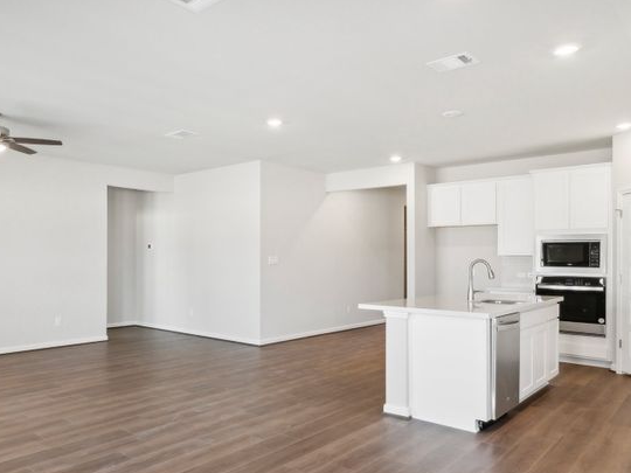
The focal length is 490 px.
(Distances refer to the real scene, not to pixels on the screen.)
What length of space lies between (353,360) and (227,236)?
108 inches

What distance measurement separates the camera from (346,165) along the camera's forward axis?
782cm

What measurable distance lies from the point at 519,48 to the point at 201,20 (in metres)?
2.13

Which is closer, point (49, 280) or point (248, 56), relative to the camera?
point (248, 56)

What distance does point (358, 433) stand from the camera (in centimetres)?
367

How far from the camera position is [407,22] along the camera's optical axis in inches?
119

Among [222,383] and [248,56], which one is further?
[222,383]

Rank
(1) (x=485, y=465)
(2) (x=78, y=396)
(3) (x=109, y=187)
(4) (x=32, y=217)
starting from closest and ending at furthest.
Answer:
(1) (x=485, y=465)
(2) (x=78, y=396)
(4) (x=32, y=217)
(3) (x=109, y=187)

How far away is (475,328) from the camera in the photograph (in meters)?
3.85

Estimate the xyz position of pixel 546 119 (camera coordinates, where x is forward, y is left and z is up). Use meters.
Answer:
(5.43, -2.34, 1.20)

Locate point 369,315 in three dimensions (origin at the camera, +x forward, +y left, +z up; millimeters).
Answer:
(9394, -984, -1521)

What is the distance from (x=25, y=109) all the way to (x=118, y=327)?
5143 mm

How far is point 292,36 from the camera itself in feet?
10.3

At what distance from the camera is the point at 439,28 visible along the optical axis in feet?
10.3

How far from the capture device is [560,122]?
552 centimetres

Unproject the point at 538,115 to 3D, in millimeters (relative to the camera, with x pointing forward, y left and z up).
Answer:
(5238, -2180, 1204)

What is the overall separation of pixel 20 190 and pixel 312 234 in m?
4.48

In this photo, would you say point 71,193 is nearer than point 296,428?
No

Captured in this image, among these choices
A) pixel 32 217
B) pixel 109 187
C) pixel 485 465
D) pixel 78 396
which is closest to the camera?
pixel 485 465

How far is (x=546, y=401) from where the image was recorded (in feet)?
15.7

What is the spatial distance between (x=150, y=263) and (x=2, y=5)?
6.56 metres

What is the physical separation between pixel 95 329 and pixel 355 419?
4.91 m

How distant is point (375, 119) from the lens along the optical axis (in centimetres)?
525
